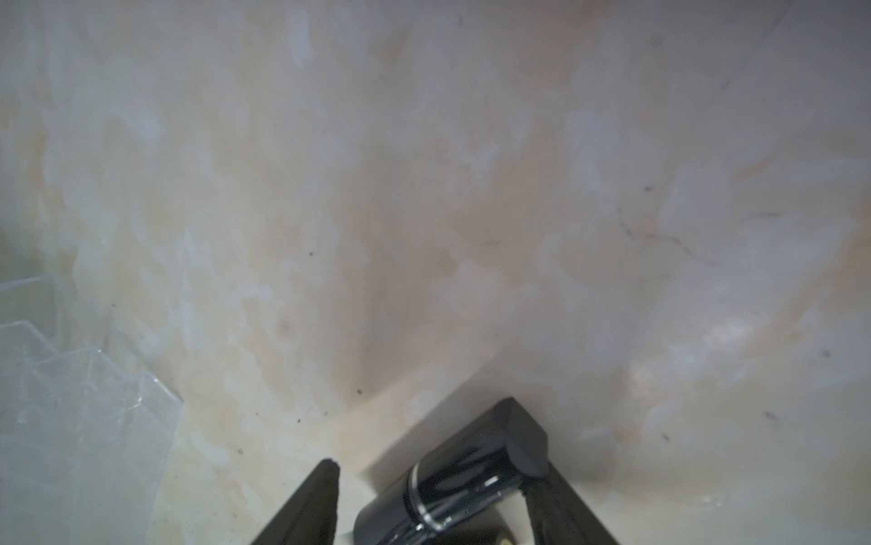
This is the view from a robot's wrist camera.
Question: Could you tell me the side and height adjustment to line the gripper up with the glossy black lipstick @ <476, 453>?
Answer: Right by 1.2 centimeters; up by 1.5 centimeters.

